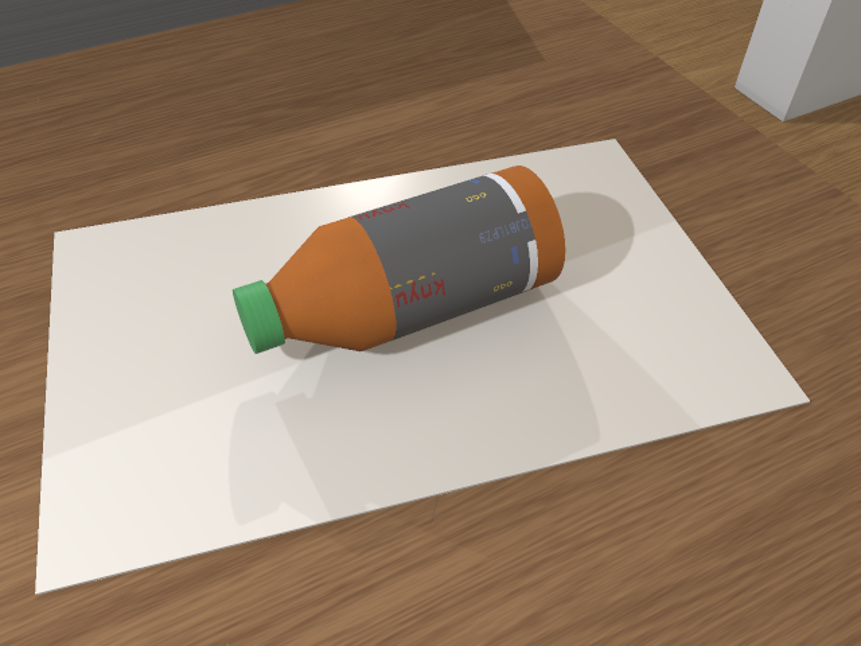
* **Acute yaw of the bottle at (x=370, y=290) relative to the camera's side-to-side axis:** 26 deg
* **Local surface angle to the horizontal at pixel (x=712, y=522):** 0 deg
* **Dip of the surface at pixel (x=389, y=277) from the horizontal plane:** 47 deg
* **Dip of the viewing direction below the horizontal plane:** 48 deg
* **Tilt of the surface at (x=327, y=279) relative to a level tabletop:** 41 deg
